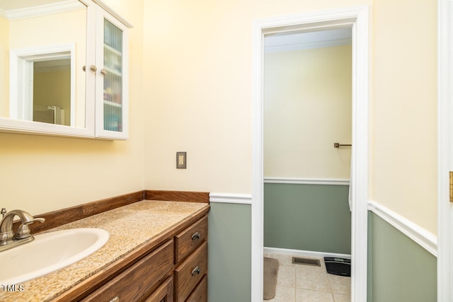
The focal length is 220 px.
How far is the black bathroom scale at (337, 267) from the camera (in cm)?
228.1
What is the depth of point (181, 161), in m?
1.620
